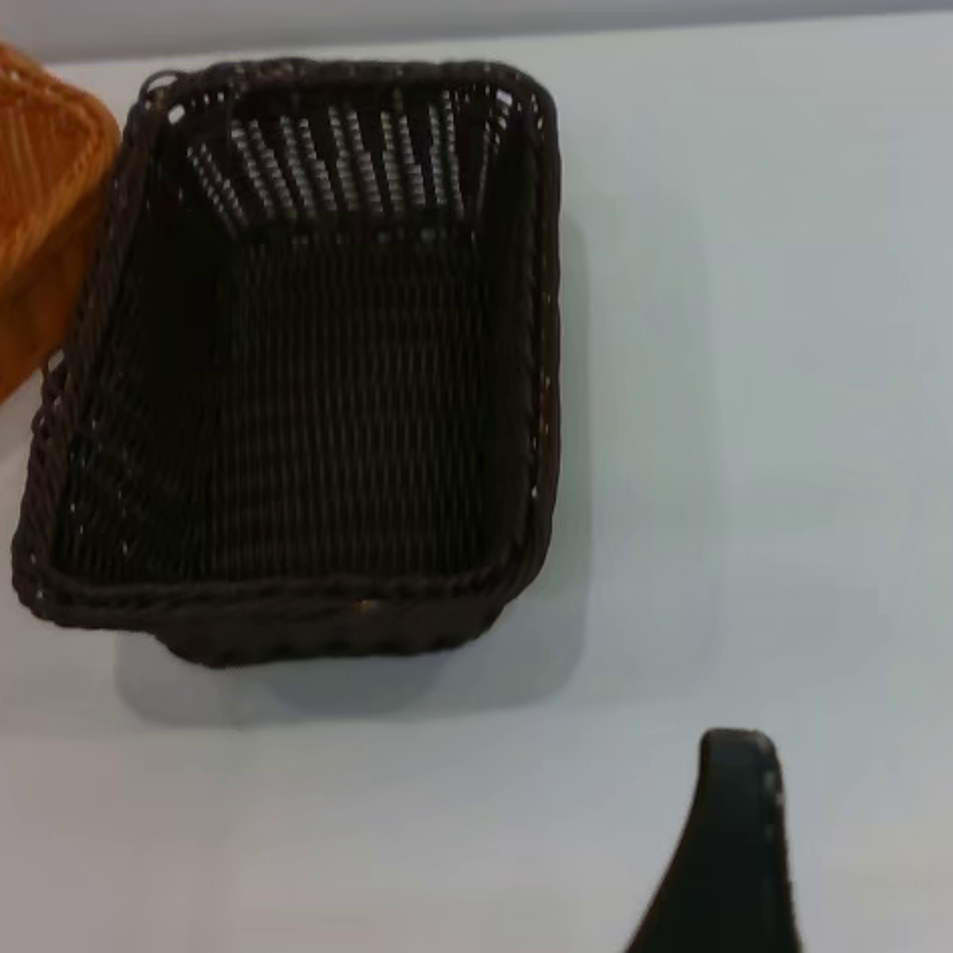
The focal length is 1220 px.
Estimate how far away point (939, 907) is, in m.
0.46
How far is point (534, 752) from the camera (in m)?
0.50
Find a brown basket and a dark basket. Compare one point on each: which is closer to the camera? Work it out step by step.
Brown basket: at (49, 131), depth ≈ 66.1 cm
Dark basket: at (295, 458), depth ≈ 57.8 cm
Depths: 57.8 < 66.1
Closer to the camera: dark basket
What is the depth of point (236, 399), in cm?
59.3
